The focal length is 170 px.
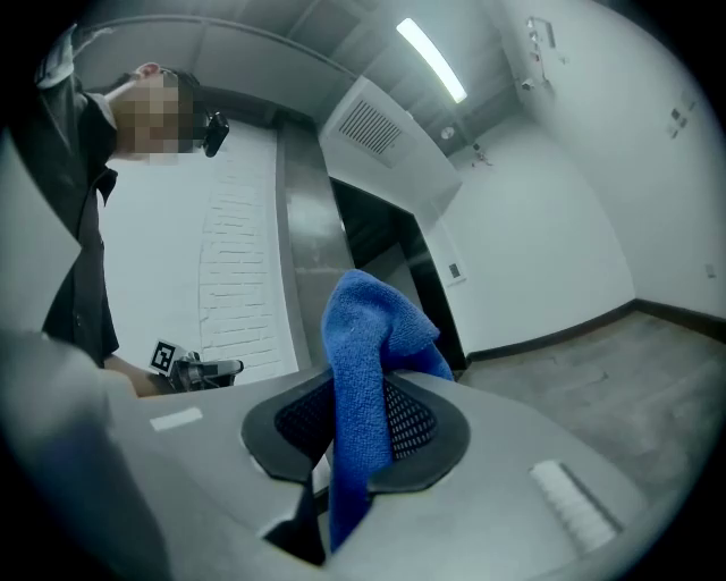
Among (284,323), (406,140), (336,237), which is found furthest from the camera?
(406,140)

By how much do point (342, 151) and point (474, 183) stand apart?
199.9 cm

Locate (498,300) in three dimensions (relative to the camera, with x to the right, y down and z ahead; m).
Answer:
(1.837, 0.232, 1.980)

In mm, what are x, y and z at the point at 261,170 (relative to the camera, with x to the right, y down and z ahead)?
(-809, -893, 1105)

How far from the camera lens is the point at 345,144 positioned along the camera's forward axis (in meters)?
1.395

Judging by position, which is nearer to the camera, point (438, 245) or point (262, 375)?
point (262, 375)

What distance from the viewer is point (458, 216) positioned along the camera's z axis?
2.343 metres

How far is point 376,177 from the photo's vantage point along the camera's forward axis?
188.2cm

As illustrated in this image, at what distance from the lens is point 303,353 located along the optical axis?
76.0 centimetres

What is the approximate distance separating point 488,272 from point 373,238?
7.377 ft

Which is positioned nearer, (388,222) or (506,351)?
(506,351)

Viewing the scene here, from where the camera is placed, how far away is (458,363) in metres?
2.170

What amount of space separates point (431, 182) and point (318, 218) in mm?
1935

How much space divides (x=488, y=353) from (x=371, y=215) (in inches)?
111.49

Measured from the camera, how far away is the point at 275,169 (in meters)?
1.189

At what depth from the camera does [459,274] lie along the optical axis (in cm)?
237.7

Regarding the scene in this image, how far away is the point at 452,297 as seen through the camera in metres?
2.489
